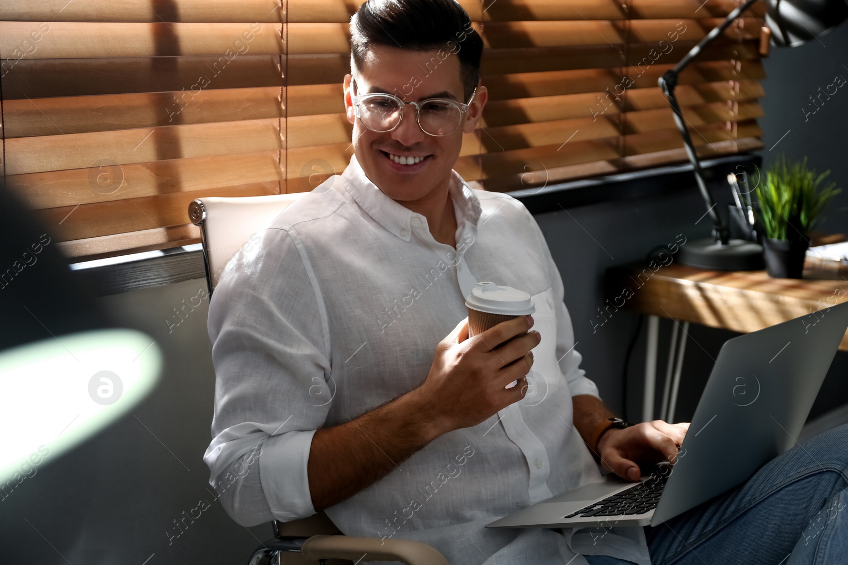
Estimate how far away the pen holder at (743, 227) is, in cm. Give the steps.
Edge pixels: (728, 205), (760, 243)
True span ≈ 16.6 cm
Apparent span = sqrt((760 - 728)^2 + (243 - 205)^2) = 50 px
Focal length ≈ 720 px
Distance = focal length * true span / apparent span = 720 * 16.6 / 50 = 239.0 cm
